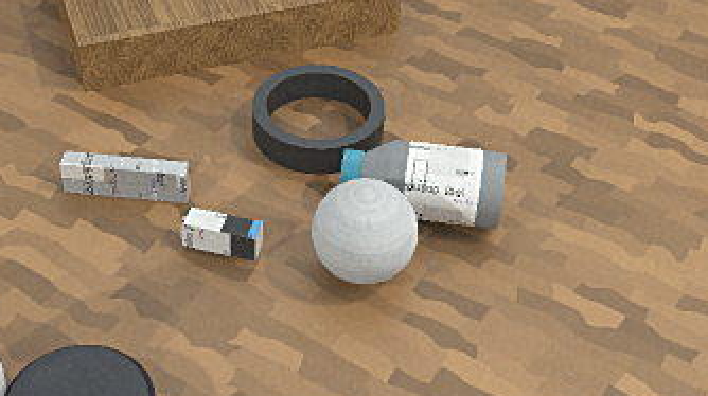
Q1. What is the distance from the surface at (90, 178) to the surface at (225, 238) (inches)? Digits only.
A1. 4

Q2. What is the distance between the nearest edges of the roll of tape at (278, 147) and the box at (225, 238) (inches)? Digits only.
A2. 3

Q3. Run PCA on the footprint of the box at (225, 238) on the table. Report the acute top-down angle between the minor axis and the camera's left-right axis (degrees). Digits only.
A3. 80

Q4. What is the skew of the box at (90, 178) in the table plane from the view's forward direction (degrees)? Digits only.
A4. 88

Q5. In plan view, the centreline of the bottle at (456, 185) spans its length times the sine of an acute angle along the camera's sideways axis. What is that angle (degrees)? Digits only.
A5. 85

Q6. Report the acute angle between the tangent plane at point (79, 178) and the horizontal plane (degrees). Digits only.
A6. 90

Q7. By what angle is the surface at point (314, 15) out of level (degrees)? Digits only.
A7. 89

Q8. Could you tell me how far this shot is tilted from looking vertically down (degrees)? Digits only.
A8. 46

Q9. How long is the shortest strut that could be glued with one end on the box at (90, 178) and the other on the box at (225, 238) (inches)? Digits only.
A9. 1

